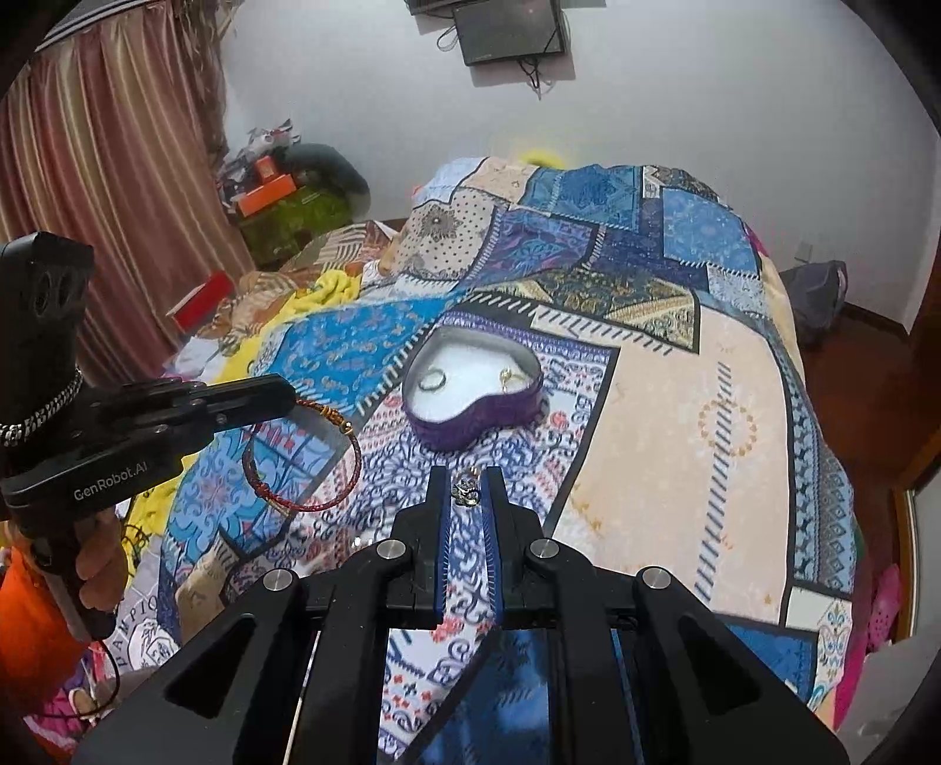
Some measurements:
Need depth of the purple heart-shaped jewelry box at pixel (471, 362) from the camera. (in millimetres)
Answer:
282 mm.
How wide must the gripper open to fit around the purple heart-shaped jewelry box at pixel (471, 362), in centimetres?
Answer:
10.1 cm.
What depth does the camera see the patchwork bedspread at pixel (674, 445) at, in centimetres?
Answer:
22.4 cm.
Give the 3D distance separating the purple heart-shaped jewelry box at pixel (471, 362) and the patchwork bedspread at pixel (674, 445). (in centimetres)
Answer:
16.6 cm.
